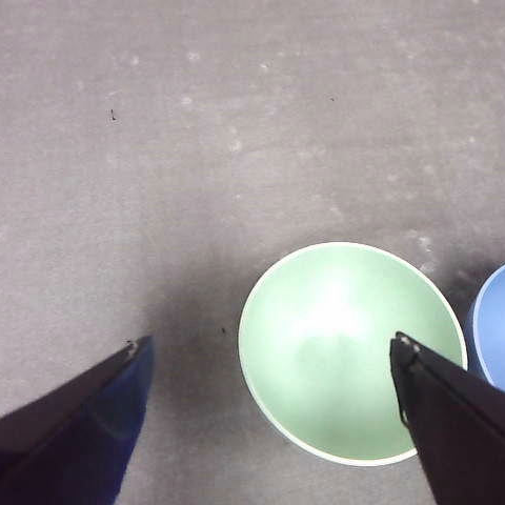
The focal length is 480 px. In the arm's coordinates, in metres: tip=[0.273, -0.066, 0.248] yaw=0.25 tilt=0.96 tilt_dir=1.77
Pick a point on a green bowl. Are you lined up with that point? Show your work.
Green bowl: pixel (322, 315)
Going straight down, the gripper lands at: (248, 489)
Gap right in the picture ≈ 0.056 m
Gap up in the picture ≈ 0.125 m
Picture right, in the arm's axes = (cos(yaw), sin(yaw)) = (cos(0.25), sin(0.25)) = (0.969, 0.247)
Picture up, in the arm's axes = (-sin(yaw), cos(yaw)) = (-0.247, 0.969)
Move = gap right * picture right + gap up * picture up = 0.056 * (0.969, 0.247) + 0.125 * (-0.247, 0.969) = (0.023, 0.135) m
New position = tip + move = (0.273, -0.066) + (0.023, 0.135) = (0.296, 0.069) m
Length of the move = sqrt(0.023^2 + 0.135^2) = 0.137 m
Lined up (within 0.02 m)? 0.137 >= 0.02, so no
